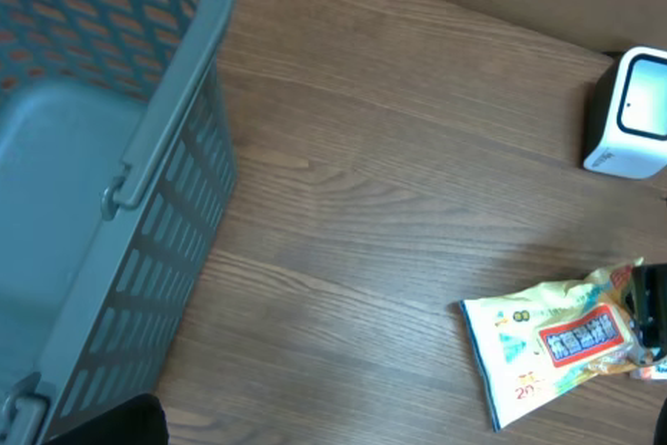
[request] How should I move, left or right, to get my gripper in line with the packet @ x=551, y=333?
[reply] right
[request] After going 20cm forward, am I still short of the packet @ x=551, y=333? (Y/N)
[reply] Y
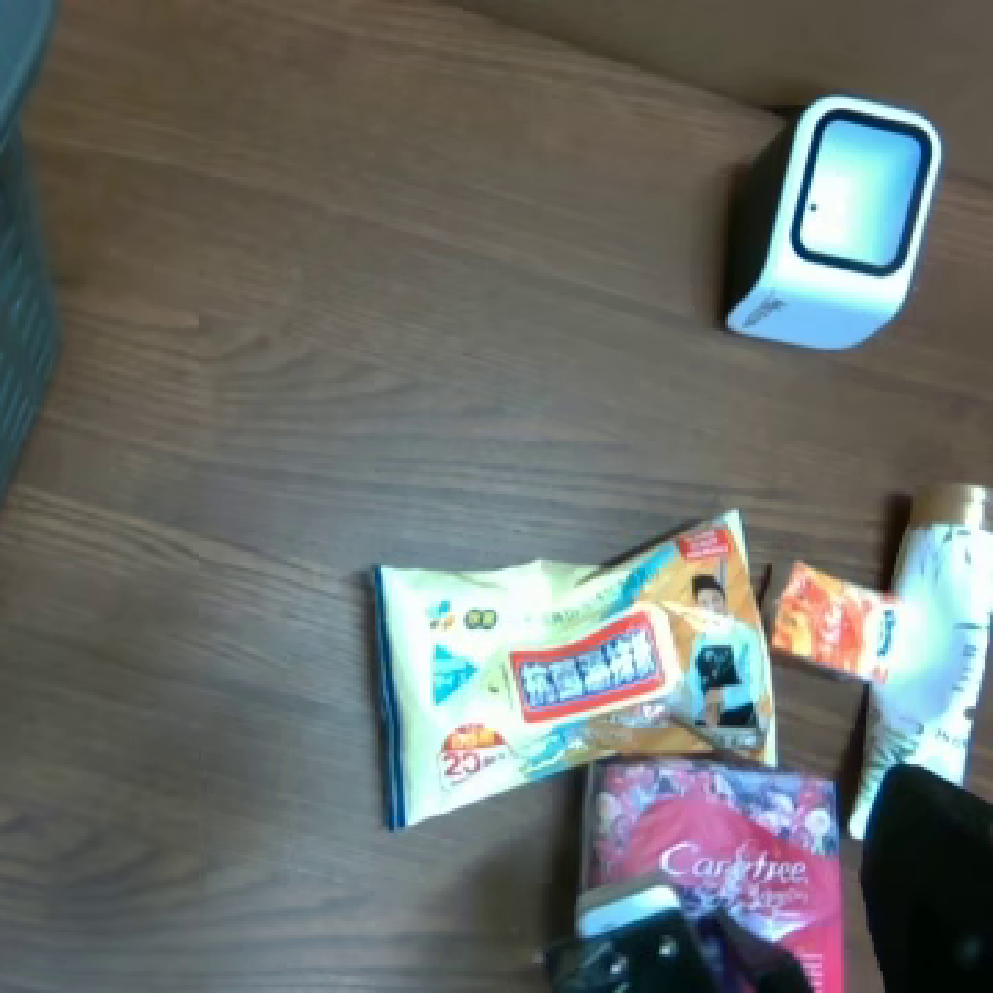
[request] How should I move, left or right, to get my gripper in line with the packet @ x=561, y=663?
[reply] right
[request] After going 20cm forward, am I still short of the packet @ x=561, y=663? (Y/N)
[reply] Y
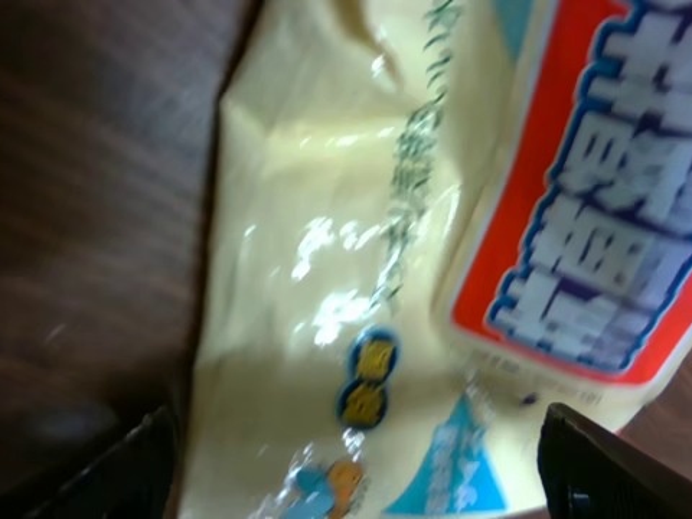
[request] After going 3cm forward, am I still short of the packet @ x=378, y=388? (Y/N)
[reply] N
